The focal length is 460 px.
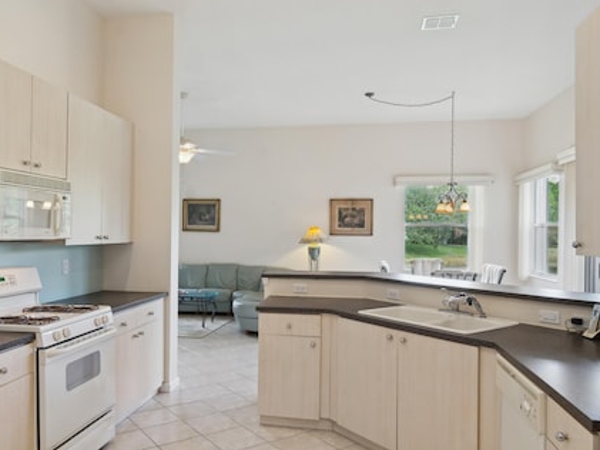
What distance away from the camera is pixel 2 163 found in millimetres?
2412

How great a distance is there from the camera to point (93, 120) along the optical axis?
3.28m

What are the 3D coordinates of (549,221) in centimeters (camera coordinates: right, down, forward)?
(332, -4, 655)

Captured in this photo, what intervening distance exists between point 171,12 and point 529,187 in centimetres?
563

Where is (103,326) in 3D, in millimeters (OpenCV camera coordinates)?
(-1225, 633, 2746)

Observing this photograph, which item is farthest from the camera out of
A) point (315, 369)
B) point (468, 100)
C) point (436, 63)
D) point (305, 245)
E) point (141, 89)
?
point (305, 245)

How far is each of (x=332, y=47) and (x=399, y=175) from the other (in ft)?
11.1

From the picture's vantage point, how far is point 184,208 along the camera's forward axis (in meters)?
7.90

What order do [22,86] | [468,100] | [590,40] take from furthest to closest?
1. [468,100]
2. [22,86]
3. [590,40]

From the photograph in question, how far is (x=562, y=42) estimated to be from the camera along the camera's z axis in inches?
176

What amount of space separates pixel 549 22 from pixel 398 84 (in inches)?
71.6

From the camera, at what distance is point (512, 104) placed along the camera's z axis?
659 cm

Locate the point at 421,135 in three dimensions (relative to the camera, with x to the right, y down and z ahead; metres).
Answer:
(1.89, -1.41, 7.55)

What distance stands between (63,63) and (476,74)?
13.9 ft

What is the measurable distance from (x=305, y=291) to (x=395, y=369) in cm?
115

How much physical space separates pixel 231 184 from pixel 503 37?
4695 millimetres

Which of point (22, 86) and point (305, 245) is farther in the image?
point (305, 245)

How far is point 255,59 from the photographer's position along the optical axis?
4767 millimetres

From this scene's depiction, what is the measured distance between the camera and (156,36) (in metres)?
3.86

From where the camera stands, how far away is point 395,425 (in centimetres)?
276

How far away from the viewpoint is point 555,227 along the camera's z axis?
6395mm

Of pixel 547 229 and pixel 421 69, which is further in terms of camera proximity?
pixel 547 229

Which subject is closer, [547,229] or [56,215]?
[56,215]
